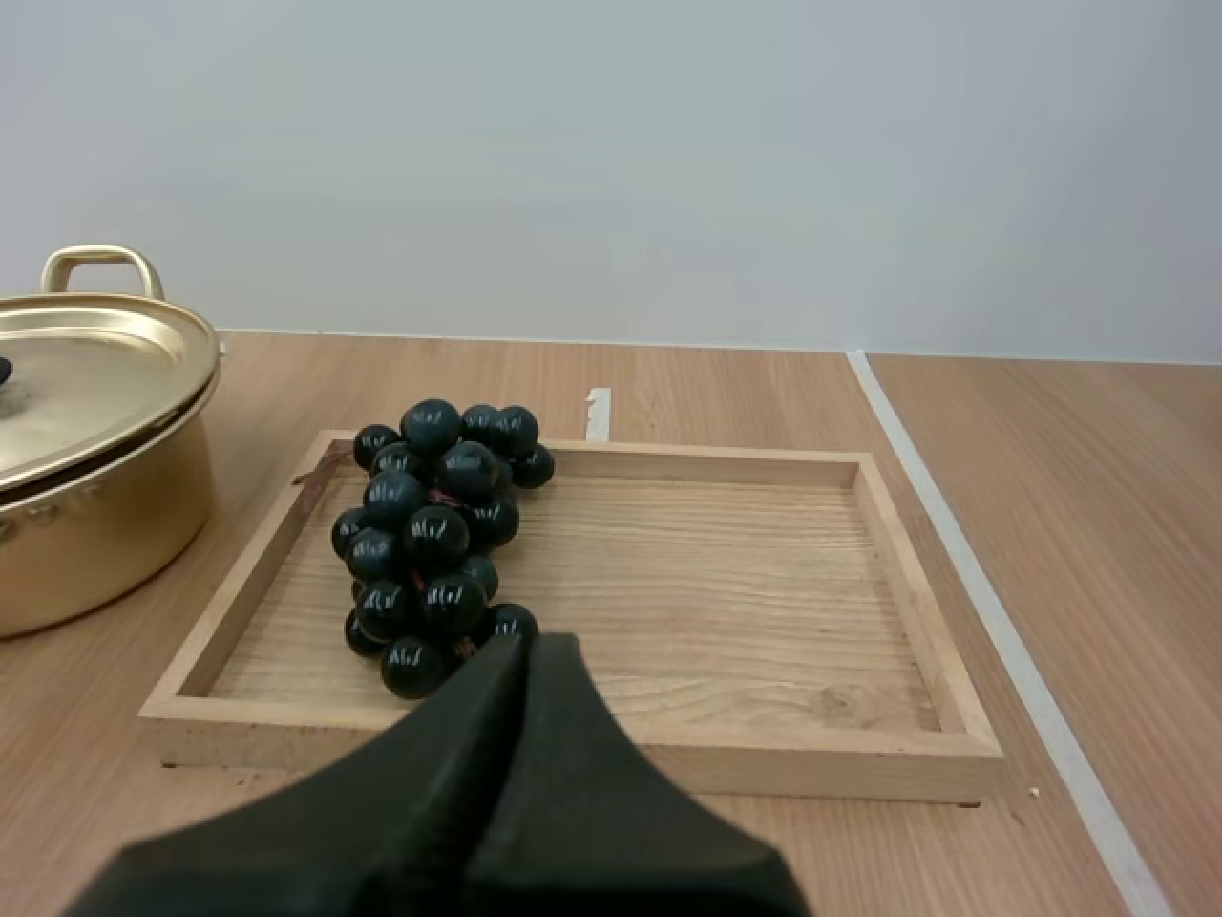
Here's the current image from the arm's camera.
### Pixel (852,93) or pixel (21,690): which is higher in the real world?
pixel (852,93)

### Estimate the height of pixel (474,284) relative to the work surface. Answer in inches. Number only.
1.5

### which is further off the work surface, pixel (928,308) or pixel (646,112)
pixel (646,112)

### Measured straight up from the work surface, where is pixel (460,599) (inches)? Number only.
2.0

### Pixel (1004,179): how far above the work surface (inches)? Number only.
4.4

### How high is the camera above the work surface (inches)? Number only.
8.6

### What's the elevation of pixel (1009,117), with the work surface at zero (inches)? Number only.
5.7

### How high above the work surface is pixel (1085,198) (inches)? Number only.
4.1

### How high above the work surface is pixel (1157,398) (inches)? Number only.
0.0

